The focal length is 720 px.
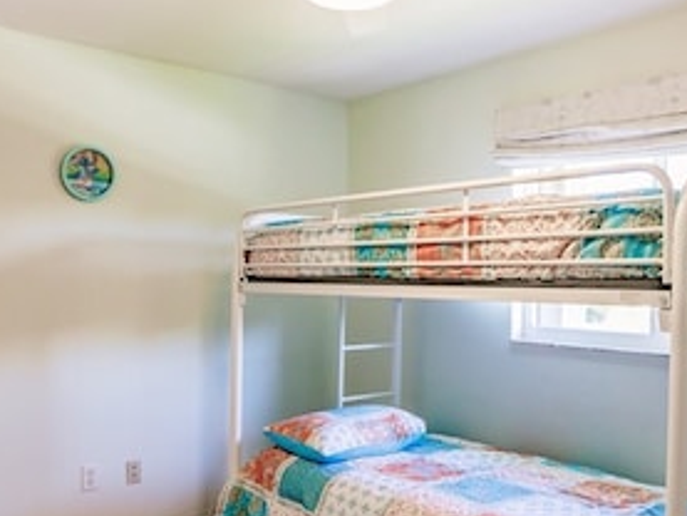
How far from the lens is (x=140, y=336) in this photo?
3.40m

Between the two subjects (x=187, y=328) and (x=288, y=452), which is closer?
(x=288, y=452)

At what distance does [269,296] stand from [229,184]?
62 cm

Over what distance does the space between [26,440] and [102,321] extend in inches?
23.8

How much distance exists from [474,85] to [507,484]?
1.89 meters

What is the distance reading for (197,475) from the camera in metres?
3.56

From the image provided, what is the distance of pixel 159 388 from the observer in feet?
11.3

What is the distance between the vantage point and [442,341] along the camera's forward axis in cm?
358

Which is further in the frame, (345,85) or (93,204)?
(345,85)

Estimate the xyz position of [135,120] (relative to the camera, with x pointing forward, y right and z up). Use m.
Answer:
(3.44, -0.98, 0.64)

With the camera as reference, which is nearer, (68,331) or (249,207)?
(68,331)

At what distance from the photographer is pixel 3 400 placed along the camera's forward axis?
9.86 ft

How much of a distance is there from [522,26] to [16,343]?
2.48 m

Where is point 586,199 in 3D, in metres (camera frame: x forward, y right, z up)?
(1.95, 0.65, 0.15)

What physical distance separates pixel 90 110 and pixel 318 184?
1.33m

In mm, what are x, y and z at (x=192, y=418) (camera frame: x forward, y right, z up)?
(3553, -755, -803)

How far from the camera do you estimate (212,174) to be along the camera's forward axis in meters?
3.69

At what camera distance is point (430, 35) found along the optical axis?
311 centimetres

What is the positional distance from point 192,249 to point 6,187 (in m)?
0.90

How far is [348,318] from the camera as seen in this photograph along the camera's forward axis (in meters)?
4.06

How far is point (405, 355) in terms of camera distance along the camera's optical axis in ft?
12.4
